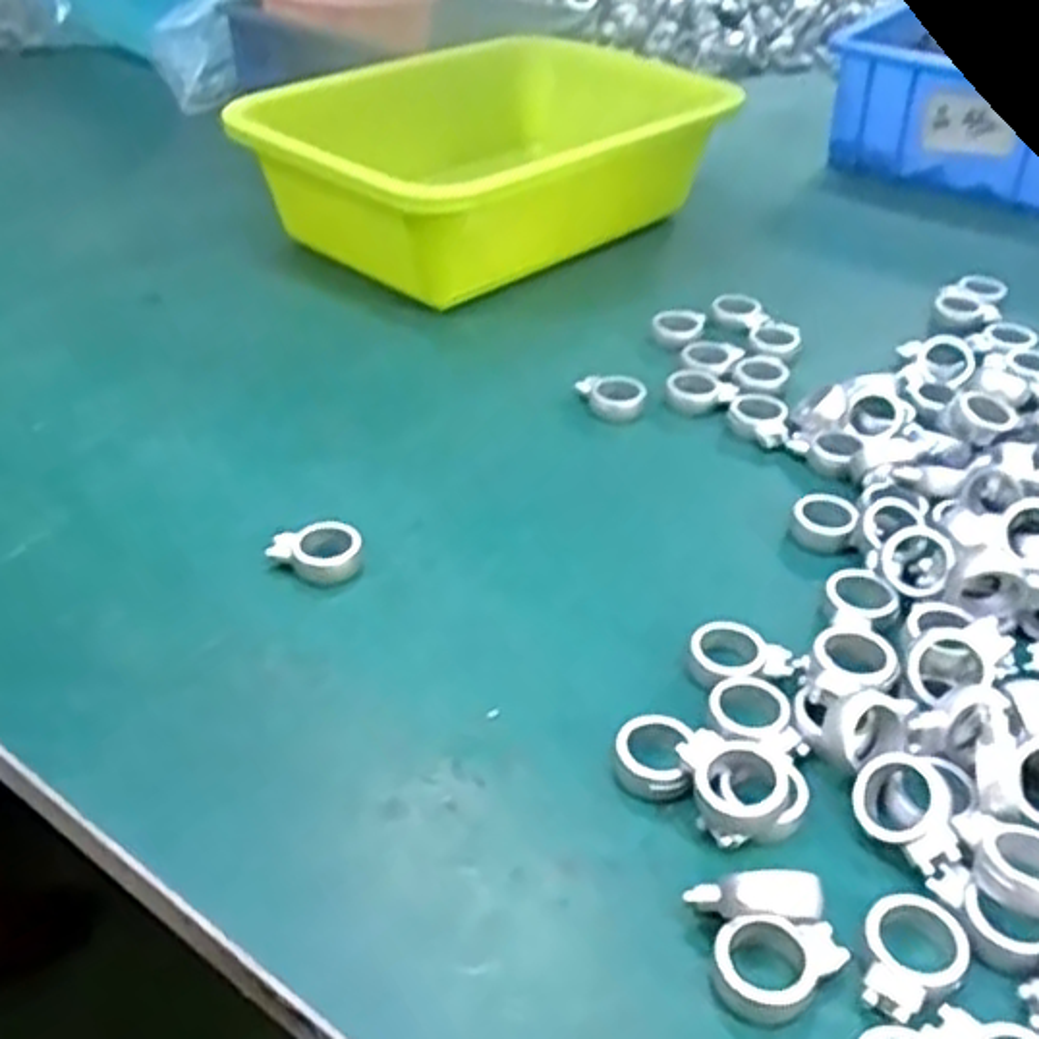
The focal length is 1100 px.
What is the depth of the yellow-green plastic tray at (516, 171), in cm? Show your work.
Edges: (273, 204), (746, 99)
Actual size ~ 29.1 cm
Apparent size = sqrt((746 - 273)**2 + (204 - 99)**2) = 485 px
Distance = focal length * actual size / apparent size = 1100 * 29.1 / 485 = 66.0 cm
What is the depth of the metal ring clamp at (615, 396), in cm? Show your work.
Edges: (575, 391), (647, 391)
Actual size ~ 3.3 cm
Apparent size = 647 - 575 = 72 px
Distance = focal length * actual size / apparent size = 1100 * 3.3 / 72 = 50.4 cm
